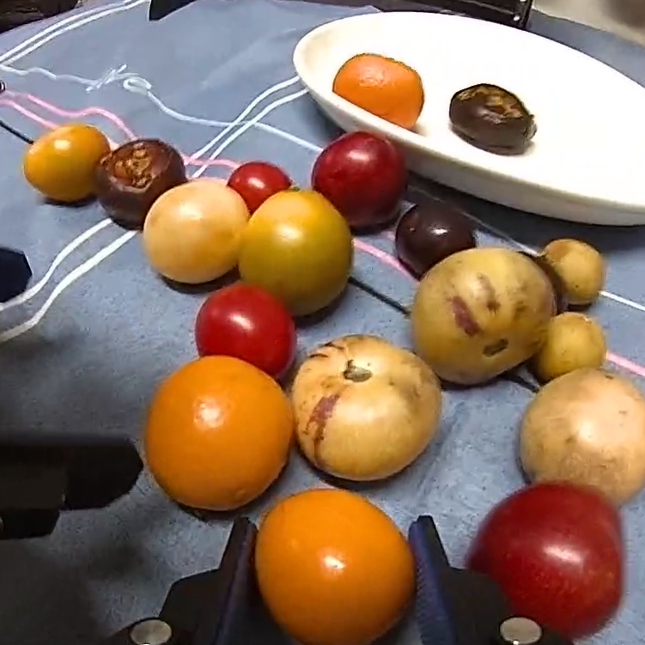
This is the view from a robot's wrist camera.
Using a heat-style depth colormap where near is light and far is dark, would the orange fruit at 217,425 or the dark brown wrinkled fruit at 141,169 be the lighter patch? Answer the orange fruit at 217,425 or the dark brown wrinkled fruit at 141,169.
the orange fruit

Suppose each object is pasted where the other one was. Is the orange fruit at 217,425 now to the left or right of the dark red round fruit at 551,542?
right

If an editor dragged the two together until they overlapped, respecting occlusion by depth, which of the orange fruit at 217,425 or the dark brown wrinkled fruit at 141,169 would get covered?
the dark brown wrinkled fruit

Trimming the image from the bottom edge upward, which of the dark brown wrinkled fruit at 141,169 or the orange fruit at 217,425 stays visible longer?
the dark brown wrinkled fruit

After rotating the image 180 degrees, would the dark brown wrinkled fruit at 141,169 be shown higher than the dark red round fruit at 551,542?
no

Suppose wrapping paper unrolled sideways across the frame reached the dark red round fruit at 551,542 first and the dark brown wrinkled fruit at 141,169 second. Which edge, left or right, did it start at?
right

